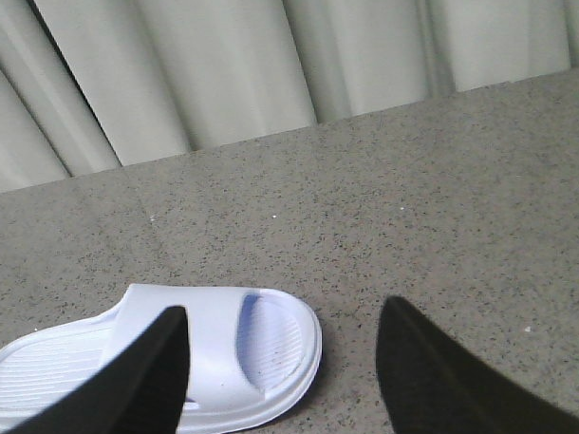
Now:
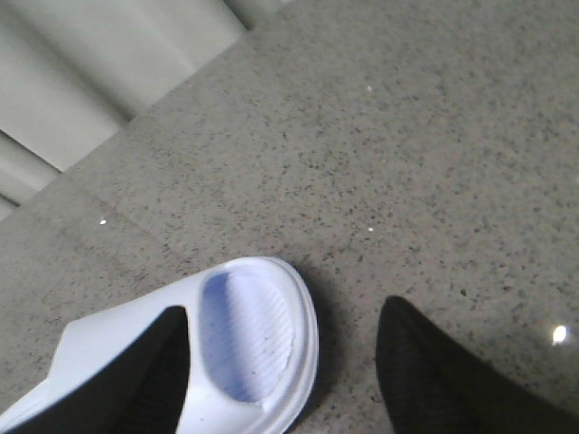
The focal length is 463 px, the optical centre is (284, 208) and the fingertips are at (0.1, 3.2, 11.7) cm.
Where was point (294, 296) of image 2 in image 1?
[309, 330]
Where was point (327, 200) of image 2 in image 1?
[346, 276]
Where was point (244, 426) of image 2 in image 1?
[248, 403]
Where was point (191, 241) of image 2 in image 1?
[226, 263]
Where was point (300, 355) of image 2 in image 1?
[304, 369]
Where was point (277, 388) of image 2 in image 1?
[280, 386]
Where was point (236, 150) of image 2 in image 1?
[284, 210]
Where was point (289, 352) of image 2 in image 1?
[296, 365]
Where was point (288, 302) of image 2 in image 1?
[303, 332]
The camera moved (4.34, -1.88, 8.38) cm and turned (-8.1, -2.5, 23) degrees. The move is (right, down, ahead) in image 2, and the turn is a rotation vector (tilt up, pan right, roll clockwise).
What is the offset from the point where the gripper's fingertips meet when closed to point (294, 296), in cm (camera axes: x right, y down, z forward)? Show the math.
Same point in image 1: (309, 330)
Lens distortion: small
With the camera's turn undone = (309, 330) rotated by (8.1, 2.5, -23) degrees = (360, 241)
Shift in x = 360 - 294 = 66 px
Pixels from centre = 360 - 284 = 76 px
Depth = (focal length · move right - pixels from centre · move ahead) / shift = (463 · 4.34 - 76 · 8.38) / 66 = (2009.42 - 636.88) / 66 = 1372.54 / 66 = 20.8 cm
Right of the camera = (x - centre x) · depth / focal length = (294 - 284) · 20.8 / 463 = 0.4 cm
Down from the camera = (y - centre y) · depth / focal length = (296 - 208) · 20.8 / 463 = 4.0 cm
From the fingertips = (right, down, depth) - fingertips = (0.4, 4.0, 20.8) - (0.1, 3.2, 11.7) = (0.3, 0.8, 9.1) cm
Between the fingers? no
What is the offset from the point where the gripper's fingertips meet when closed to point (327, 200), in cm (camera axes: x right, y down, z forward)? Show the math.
Same point in image 1: (346, 276)
Lens distortion: small
With the camera's turn undone = (346, 276) rotated by (8.1, 2.5, -23) degrees = (374, 178)
Shift in x = 374 - 327 = 47 px
Pixels from centre = 374 - 284 = 90 px
Depth = (focal length · move right - pixels from centre · move ahead) / shift = (463 · 4.34 - 90 · 8.38) / 47 = (2009.42 - 754.2) / 47 = 1255.22 / 47 = 26.7 cm
Right of the camera = (x - centre x) · depth / focal length = (327 - 284) · 26.7 / 463 = 2.5 cm
Down from the camera = (y - centre y) · depth / focal length = (200 - 208) · 26.7 / 463 = -0.5 cm
From the fingertips = (right, down, depth) - fingertips = (2.5, -0.5, 26.7) - (0.1, 3.2, 11.7) = (2.4, -3.7, 15.0) cm
Between the fingers? no
